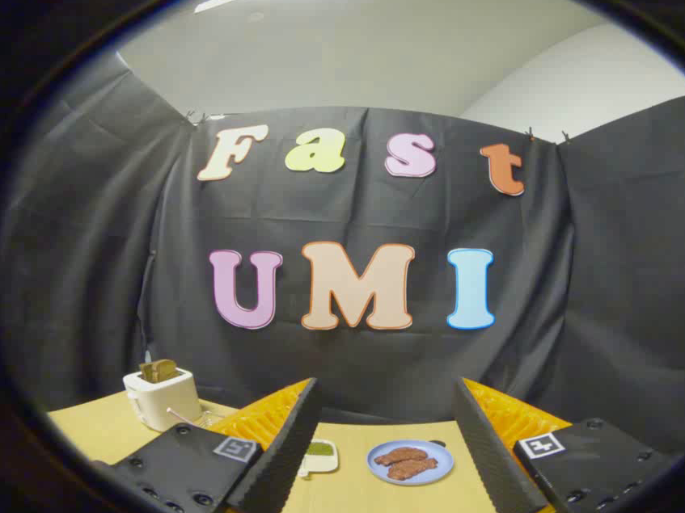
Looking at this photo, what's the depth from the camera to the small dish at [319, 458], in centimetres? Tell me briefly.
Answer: Maybe 40.7 centimeters.
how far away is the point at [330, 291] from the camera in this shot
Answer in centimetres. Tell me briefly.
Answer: About 81.3 centimeters.
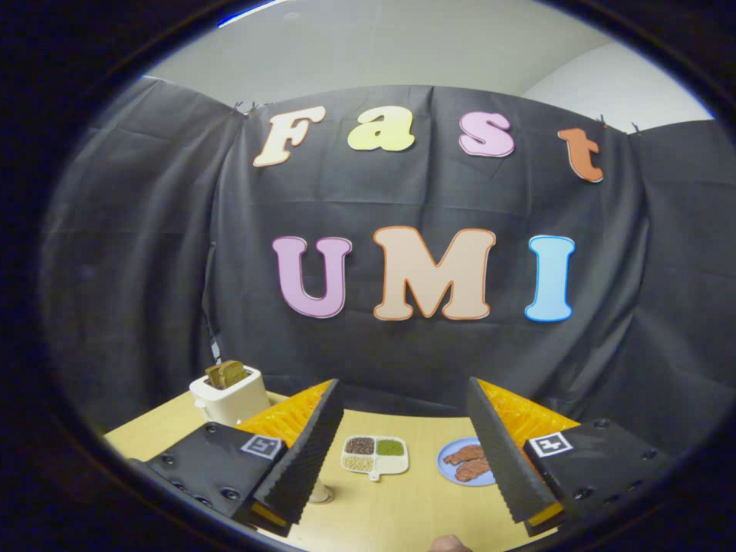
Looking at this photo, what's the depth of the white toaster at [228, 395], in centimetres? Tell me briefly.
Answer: Maybe 47.5 centimeters.
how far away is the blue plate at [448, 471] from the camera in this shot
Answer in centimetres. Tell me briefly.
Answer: About 34.8 centimeters.
